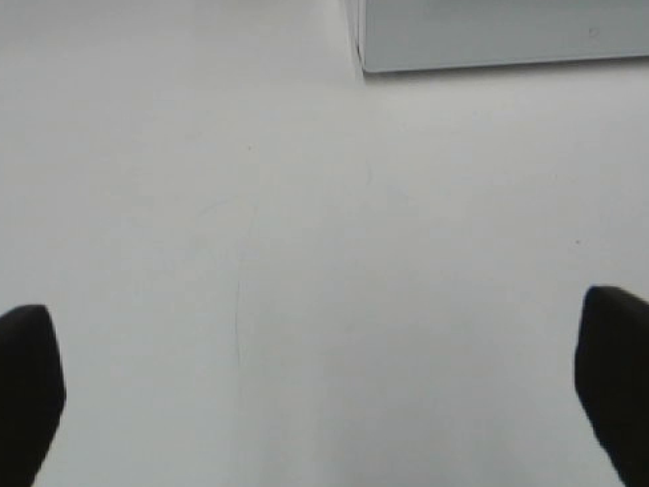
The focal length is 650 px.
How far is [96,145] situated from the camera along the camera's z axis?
1.629ft

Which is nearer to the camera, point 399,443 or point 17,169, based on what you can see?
point 399,443

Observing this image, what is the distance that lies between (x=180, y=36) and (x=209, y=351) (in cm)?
30.7

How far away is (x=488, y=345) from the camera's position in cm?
39.5

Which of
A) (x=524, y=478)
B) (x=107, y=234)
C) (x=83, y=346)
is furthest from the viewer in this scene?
(x=107, y=234)

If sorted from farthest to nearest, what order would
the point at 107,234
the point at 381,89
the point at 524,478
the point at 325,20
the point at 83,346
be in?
the point at 325,20 → the point at 381,89 → the point at 107,234 → the point at 83,346 → the point at 524,478

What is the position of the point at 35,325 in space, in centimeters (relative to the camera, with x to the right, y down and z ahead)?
(-4.9, 1.4, 11.2)

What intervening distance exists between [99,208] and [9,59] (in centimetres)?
19.9

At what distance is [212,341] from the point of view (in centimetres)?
40.1

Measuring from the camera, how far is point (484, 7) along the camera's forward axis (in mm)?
467

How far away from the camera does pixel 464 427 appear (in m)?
0.368

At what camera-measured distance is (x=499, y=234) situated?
440 millimetres

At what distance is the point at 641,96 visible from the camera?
1.673ft

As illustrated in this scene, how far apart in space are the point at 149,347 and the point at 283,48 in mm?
288

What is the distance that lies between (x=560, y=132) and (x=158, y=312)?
0.317m

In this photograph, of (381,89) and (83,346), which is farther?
(381,89)

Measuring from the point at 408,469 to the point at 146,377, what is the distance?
15.6 centimetres

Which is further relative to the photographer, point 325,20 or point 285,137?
point 325,20

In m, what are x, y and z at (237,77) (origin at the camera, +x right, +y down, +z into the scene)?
(-0.072, -0.138, 0.537)

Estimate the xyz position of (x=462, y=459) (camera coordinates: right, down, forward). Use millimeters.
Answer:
(73, 114, 358)

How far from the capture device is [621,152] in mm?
478

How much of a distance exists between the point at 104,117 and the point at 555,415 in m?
0.385

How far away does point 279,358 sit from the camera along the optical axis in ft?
1.291
